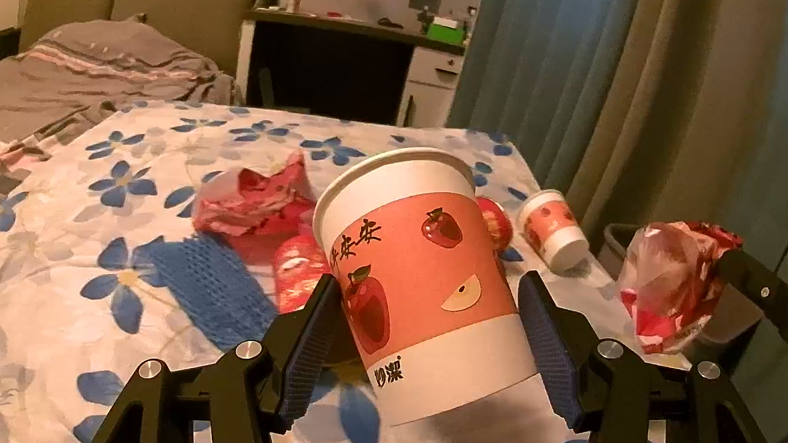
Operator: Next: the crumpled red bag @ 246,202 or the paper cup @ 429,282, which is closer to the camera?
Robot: the paper cup
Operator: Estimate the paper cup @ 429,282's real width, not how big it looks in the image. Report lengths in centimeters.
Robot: about 5.0 cm
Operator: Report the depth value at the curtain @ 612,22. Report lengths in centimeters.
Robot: about 59.1 cm
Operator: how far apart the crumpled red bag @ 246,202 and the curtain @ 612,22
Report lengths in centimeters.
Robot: about 69.9 cm
